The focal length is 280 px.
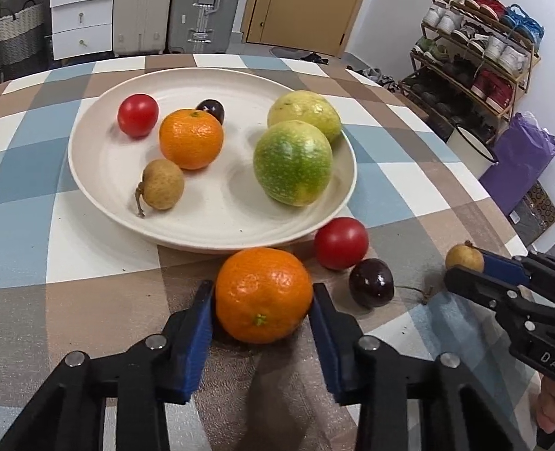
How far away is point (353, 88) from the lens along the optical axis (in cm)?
36.9

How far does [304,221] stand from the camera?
0.541 feet

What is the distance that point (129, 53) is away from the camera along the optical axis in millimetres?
1157

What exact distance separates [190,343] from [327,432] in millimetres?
82

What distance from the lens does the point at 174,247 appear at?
11.9cm

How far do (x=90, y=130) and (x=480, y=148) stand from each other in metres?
1.420

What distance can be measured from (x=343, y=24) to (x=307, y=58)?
878 millimetres

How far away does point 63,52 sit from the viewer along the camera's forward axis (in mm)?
952

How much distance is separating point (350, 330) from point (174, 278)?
0.088 m

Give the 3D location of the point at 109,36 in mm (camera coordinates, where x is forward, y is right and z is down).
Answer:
(1028, -885, -1007)

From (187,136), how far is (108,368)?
129 millimetres

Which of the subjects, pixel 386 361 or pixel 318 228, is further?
pixel 318 228

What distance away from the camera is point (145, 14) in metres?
1.015

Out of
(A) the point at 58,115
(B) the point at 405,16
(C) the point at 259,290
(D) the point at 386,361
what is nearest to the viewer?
(D) the point at 386,361

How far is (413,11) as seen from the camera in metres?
1.456

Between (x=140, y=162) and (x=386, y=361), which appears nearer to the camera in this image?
(x=386, y=361)

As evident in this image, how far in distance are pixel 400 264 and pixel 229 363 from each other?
12.8 centimetres

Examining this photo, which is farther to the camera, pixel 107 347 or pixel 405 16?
pixel 405 16

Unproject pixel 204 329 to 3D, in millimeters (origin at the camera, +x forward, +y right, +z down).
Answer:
(93, -26, 38)

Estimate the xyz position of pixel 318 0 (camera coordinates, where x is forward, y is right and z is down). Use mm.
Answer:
(1709, 362, -1822)

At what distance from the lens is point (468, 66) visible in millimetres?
1070

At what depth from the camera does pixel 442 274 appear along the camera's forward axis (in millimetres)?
183

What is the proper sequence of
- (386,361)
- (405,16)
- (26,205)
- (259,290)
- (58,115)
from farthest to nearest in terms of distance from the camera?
(405,16) > (58,115) > (26,205) > (259,290) > (386,361)
